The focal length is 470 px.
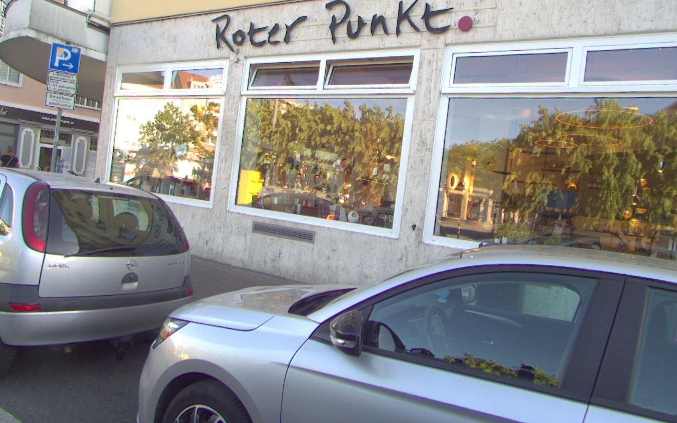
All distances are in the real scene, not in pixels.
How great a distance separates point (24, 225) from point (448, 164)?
16.2 feet

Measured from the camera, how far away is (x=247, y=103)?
26.8ft

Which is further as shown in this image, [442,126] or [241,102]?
[241,102]

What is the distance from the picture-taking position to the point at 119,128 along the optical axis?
33.5 ft

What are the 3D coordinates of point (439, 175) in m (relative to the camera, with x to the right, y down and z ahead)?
(1.37, -0.47, 6.39)

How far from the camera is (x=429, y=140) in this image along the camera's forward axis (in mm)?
6396

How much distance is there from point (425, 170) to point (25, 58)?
9.98 metres

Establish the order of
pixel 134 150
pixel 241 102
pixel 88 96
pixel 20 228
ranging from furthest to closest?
1. pixel 88 96
2. pixel 134 150
3. pixel 241 102
4. pixel 20 228

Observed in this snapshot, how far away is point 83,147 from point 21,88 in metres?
3.83

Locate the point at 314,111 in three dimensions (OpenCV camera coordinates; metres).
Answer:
(-0.76, -3.10, 15.18)

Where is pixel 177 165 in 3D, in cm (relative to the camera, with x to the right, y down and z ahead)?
(-329, -92, 966)

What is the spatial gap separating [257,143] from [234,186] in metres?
0.91

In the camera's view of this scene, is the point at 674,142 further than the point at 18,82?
No

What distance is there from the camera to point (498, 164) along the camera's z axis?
1120cm

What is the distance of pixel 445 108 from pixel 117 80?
7266 millimetres

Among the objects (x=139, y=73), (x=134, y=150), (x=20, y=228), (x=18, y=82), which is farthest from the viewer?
(x=18, y=82)

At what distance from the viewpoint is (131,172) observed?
1023cm

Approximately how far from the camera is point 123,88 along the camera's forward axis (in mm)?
10143

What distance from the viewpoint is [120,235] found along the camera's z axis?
11.7 ft

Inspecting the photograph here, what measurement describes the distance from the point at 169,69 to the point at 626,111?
785 cm

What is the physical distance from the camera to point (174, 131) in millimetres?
11472

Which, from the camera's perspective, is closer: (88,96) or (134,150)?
(134,150)

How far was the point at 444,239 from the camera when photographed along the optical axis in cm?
632
